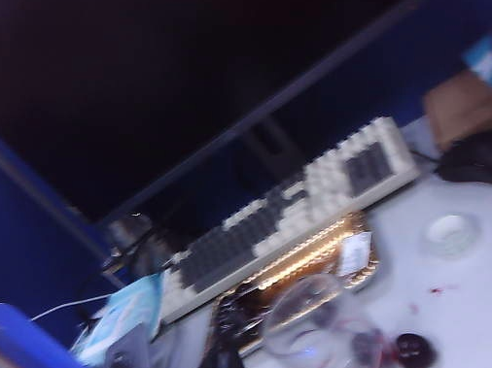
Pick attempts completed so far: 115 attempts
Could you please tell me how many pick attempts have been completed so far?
115 attempts.
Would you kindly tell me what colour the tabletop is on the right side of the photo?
The tabletop there is a pale, whitish colour.
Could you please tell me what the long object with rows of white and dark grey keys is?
A computer keyboard.
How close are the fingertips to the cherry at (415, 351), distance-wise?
0.284 m
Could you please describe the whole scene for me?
This is a blurry, tilted view of a desk with a white and dark grey keyboard in front of a dark screen. A shiny gold-edged item, a clear rounded container and a dark red, round item are near the front. A light-blue and white packet lies to the left, and a small whitish round item is on the right.
